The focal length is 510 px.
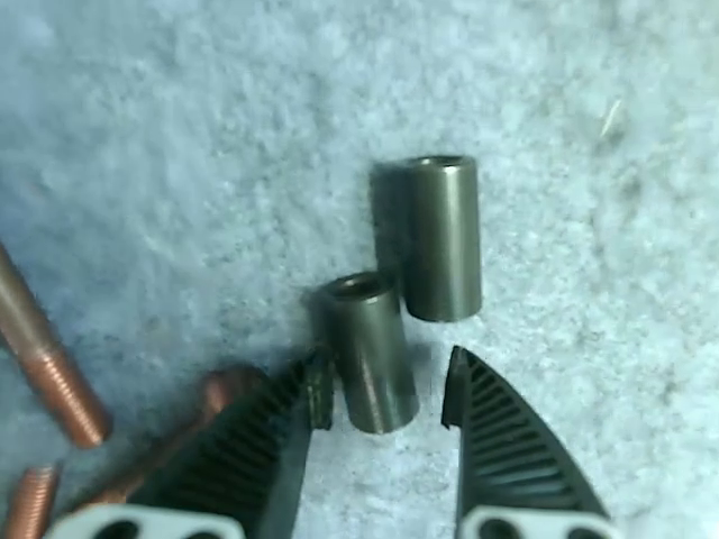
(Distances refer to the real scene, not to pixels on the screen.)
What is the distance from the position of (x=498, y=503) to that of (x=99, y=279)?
0.097m

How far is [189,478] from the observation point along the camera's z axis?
3.28 inches

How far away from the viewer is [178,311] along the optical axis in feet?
0.398

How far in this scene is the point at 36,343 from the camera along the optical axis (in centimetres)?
11.3

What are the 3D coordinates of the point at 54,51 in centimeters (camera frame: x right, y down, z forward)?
(-6.4, -4.4, 10.2)

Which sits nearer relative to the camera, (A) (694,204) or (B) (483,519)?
(B) (483,519)

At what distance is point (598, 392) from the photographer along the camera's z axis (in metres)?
0.139

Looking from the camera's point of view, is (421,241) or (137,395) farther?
(137,395)

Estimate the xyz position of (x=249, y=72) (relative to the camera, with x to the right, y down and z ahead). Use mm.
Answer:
(-26, -42, 107)

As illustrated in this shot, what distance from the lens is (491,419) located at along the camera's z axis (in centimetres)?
9.9

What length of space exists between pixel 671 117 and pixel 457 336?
0.072 m

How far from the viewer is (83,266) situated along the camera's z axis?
116 millimetres

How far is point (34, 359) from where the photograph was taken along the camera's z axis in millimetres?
114

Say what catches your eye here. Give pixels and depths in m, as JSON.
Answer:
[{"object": "sleeve", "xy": [370, 354], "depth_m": 0.112}]

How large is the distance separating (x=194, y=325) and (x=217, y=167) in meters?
0.038

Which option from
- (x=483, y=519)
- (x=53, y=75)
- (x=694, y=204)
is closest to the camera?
(x=483, y=519)

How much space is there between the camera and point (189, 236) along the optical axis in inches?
4.56

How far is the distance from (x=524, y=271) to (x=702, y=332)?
0.055 metres
